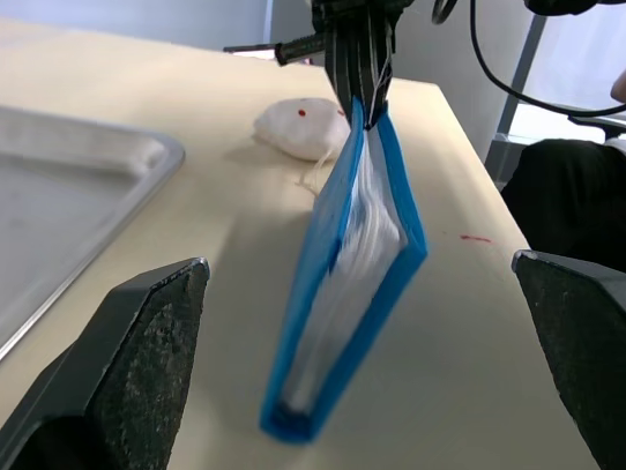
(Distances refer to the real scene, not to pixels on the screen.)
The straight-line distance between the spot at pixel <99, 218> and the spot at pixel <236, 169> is 4 inches.
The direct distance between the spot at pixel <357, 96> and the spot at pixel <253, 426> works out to 6 inches.
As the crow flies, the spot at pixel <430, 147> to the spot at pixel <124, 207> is 12 inches.
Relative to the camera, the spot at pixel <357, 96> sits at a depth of 9 inches.
